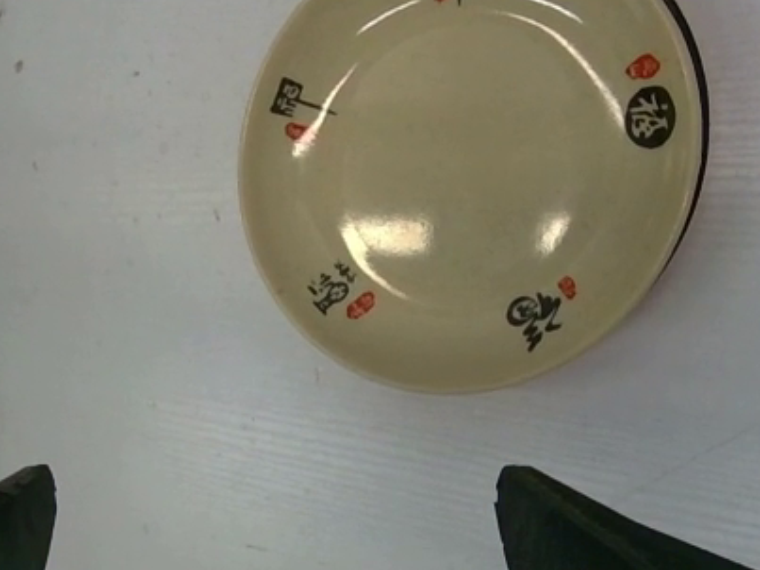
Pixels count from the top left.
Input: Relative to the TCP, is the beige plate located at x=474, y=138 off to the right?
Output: Yep
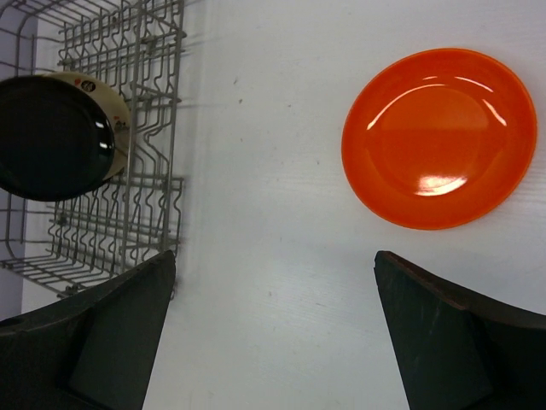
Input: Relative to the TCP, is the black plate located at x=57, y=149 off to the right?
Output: Nope
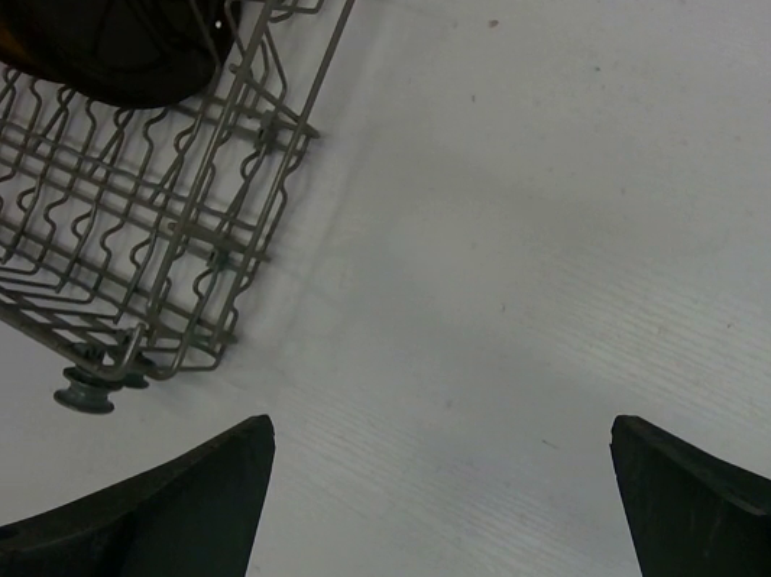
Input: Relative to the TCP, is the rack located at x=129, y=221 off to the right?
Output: Nope
